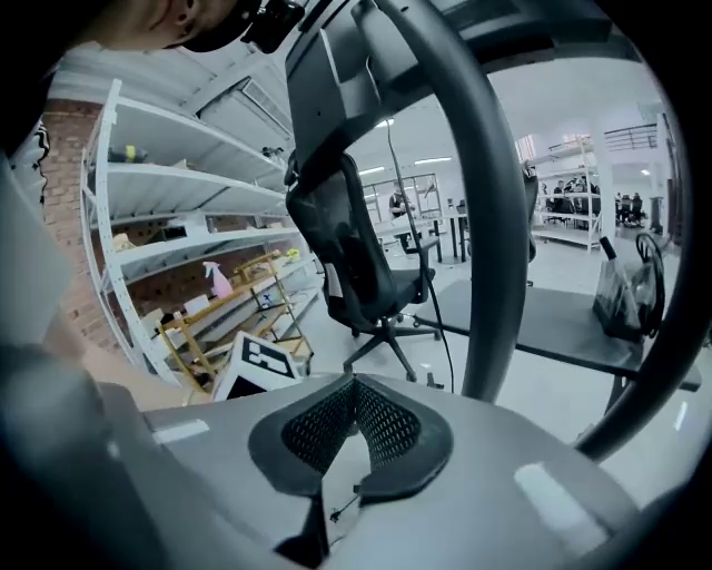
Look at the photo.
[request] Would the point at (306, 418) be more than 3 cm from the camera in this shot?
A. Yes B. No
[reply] A
